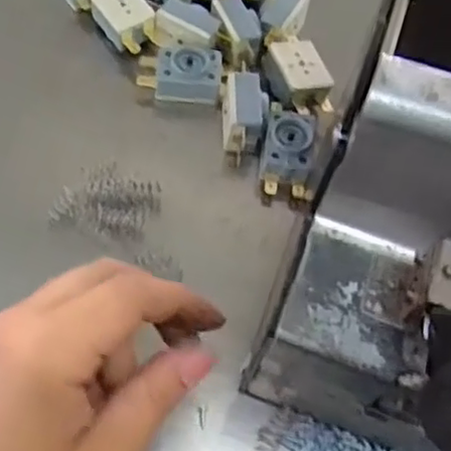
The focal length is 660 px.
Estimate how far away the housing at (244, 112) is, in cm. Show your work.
Endpoints: (238, 71), (238, 166)
Real size ≈ 5.4 cm
Size in pixels = 166 − 71 = 95 px
Depth = focal length × real size ÷ size in pixels = 660 × 5.4 ÷ 95 = 37.5 cm
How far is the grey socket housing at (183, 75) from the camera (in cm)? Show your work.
Endpoints: (152, 76), (222, 76)
Real size ≈ 4.0 cm
Size in pixels = 222 − 152 = 70 px
Depth = focal length × real size ÷ size in pixels = 660 × 4.0 ÷ 70 = 37.7 cm
